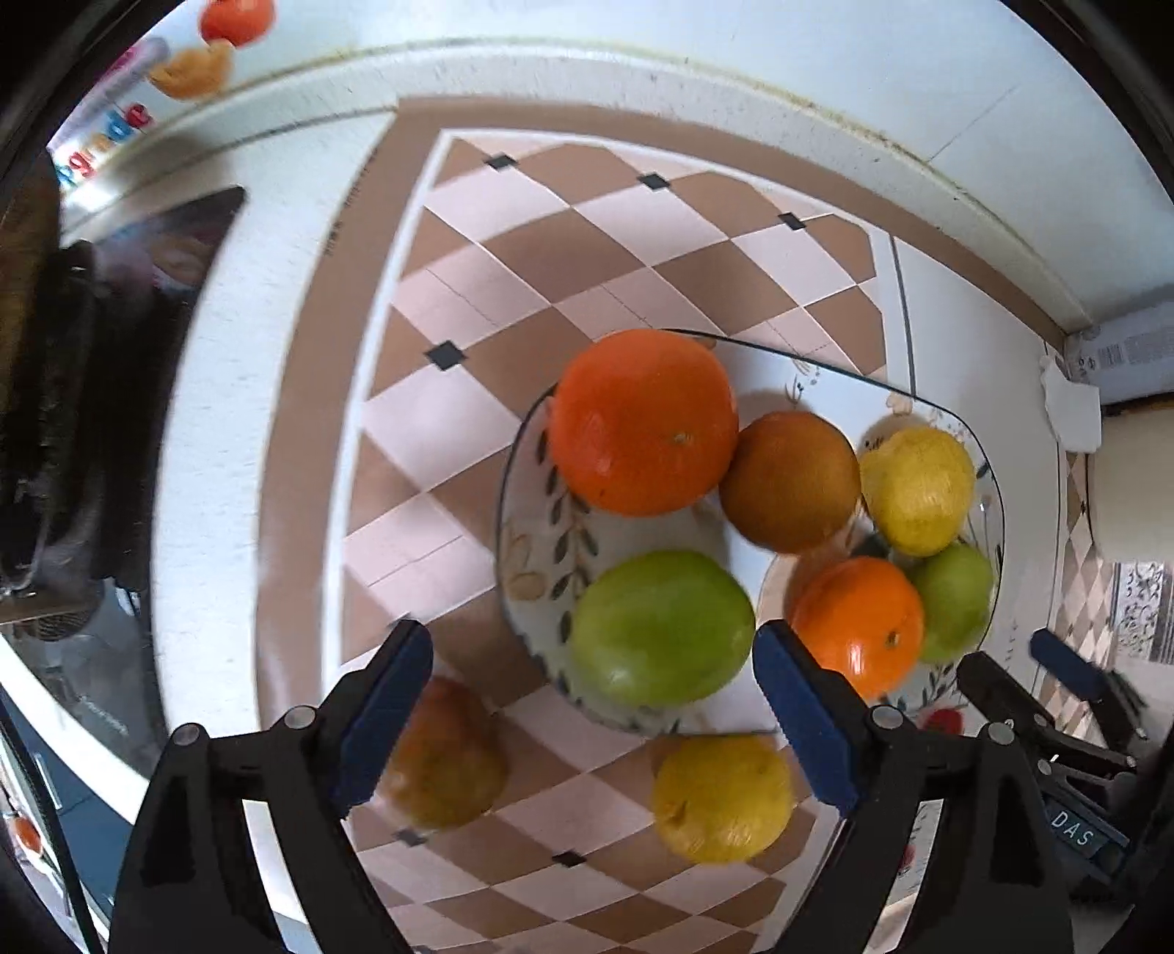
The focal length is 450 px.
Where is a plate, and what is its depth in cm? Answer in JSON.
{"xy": [523, 470], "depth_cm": 15.9}
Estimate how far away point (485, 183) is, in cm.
18.8
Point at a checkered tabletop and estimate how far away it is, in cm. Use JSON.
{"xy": [514, 243], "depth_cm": 18.9}
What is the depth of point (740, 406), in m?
0.182
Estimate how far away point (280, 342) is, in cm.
17.5
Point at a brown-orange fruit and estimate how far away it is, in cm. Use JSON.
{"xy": [789, 481], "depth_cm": 13.8}
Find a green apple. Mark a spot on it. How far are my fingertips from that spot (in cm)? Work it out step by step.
Where the fingertips would meet: at (589, 615), depth ~ 13.1 cm
Green apple: at (662, 628), depth ~ 13.0 cm
Ahead = object depth - fingertip depth = 13.0 - 13.1 = -0.1 cm
Right of the fingertips ~ 2.2 cm
Down from the fingertips ~ 0.4 cm
Straight-line distance = sqrt(ahead**2 + right**2 + down**2) = sqrt((-0.1)**2 + 2.2**2 + 0.4**2) = 2.2 cm
